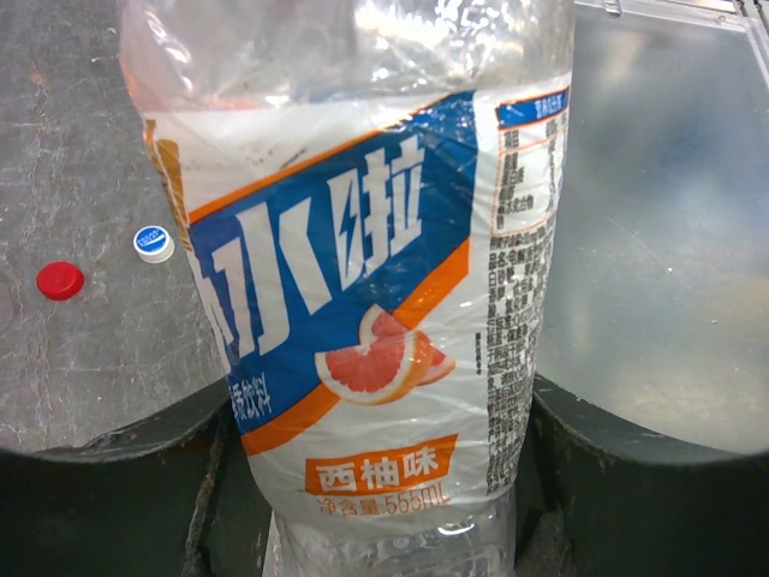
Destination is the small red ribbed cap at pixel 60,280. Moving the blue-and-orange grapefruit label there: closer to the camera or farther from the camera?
Farther.
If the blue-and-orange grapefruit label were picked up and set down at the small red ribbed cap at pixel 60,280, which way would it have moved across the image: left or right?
Left.
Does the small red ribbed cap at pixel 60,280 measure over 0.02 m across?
Yes.
